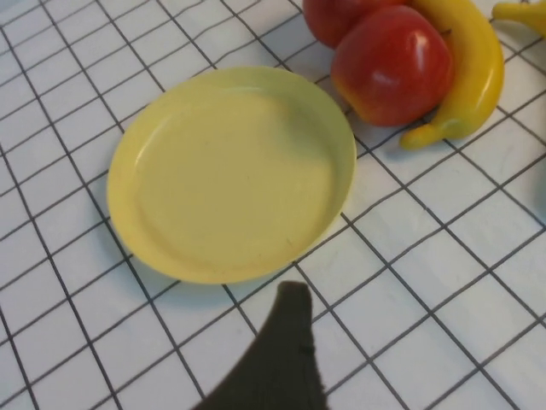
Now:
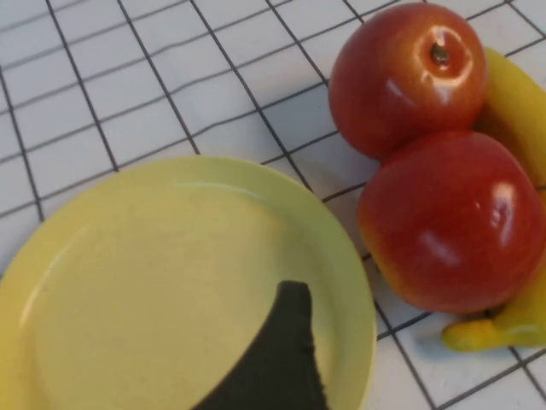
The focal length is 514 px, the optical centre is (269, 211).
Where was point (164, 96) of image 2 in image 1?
[189, 41]
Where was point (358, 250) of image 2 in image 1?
[342, 109]
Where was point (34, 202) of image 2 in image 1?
[116, 125]
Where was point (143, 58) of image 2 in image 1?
[169, 19]
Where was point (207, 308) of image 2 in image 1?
[246, 162]
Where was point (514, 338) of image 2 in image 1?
[445, 130]
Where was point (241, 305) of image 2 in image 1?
[268, 155]
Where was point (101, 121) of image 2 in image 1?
[148, 66]
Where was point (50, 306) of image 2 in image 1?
[143, 179]
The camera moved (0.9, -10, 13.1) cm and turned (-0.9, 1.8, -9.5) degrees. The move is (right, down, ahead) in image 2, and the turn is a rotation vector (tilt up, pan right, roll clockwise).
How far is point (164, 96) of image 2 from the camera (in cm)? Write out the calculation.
In image 1: (189, 41)
Lens distortion: small
Corrected for the turn = (189, 41) rotated by (0.9, -1.8, 9.5) degrees = (202, 19)
Disparity in y = 19 - 96 = -77 px
Pixels from centre = 19 - 211 = -192 px
Depth = (focal length · move down - pixels from centre · move ahead) / disparity = (514 · (-10) - (-192) · 13.1) / (-77) = (-5140 - (-2515.2)) / (-77) = -2624.8 / (-77) = 34.1 cm
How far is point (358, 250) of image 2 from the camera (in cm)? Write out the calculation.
In image 1: (342, 109)
Lens distortion: small
Corrected for the turn = (342, 109) rotated by (0.9, -1.8, 9.5) degrees = (342, 113)
Disparity in y = 113 - 250 = -137 px
Pixels from centre = 113 - 211 = -98 px
Depth = (focal length · move down - pixels from centre · move ahead) / disparity = (514 · (-10) - (-98) · 13.1) / (-137) = (-5140 - (-1283.8)) / (-137) = -3856.2 / (-137) = 28.1 cm
